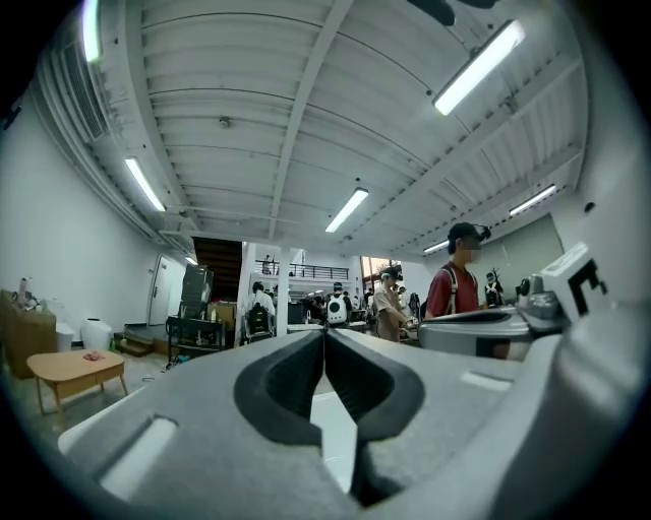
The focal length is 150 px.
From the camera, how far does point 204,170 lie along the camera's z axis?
1.393 m

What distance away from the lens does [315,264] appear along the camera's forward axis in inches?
149.15

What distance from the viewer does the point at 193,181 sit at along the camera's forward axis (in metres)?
1.509

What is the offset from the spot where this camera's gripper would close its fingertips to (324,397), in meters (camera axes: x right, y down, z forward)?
(-0.004, 0.804, 0.642)

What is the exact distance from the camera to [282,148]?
131.5 centimetres

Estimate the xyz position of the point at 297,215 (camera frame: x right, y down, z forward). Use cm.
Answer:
(-43.3, -68.8, 240.6)

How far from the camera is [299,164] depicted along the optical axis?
59.86 inches

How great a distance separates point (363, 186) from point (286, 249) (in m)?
1.858

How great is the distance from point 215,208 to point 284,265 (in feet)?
5.118

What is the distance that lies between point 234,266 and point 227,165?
7.574 ft

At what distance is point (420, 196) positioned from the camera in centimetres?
196.2

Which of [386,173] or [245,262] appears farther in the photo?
[245,262]

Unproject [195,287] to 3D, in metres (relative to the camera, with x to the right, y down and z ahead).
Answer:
(-2.263, 0.523, 2.222)

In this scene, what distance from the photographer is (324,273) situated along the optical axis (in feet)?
12.358

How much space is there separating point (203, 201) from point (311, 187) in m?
1.641

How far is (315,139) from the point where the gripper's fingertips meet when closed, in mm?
1662

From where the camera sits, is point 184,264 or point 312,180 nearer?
point 312,180

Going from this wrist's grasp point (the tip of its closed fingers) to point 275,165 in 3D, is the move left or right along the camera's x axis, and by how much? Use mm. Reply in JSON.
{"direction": "left", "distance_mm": 547}

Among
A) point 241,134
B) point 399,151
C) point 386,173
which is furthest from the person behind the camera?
point 386,173

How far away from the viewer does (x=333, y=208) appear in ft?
7.471

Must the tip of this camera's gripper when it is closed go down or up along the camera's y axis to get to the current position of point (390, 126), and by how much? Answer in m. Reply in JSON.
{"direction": "up", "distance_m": 1.274}

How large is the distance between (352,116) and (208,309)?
3.240 m

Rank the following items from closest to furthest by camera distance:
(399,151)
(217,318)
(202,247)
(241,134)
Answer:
1. (241,134)
2. (399,151)
3. (217,318)
4. (202,247)

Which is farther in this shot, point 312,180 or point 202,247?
point 202,247

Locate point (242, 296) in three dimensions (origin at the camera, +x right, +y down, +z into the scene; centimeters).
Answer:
(-156.1, 72.3, 269.4)

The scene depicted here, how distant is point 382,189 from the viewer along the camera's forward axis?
1.894m

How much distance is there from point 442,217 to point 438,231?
0.551 meters
